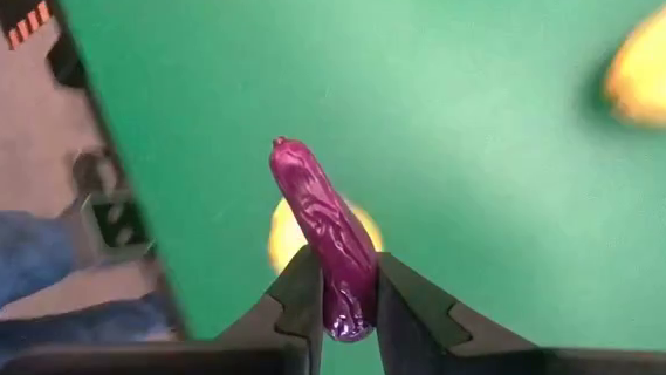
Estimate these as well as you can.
Work out how much farther pixel (x=458, y=275) lies from the camera than pixel (x=632, y=47) does. Roughly is fine.
48 mm
Pixel (x=562, y=123) and pixel (x=180, y=33): which is further from the camera?
pixel (x=180, y=33)
Pixel (x=562, y=123) and pixel (x=103, y=230): distance? Roughly is fine.
282 mm
In this photo, does pixel (x=103, y=230) lie less than 100 mm from the point the shot was taken from? Answer yes or no.
no
What's the depth to pixel (x=395, y=24)? Roughly is fine.
230 mm
Estimate depth: pixel (x=254, y=82). Roughly is fine.
255 mm
What is the direct line distance between pixel (x=180, y=33) and pixel (x=458, y=275)? Roughly is fine.
248 mm
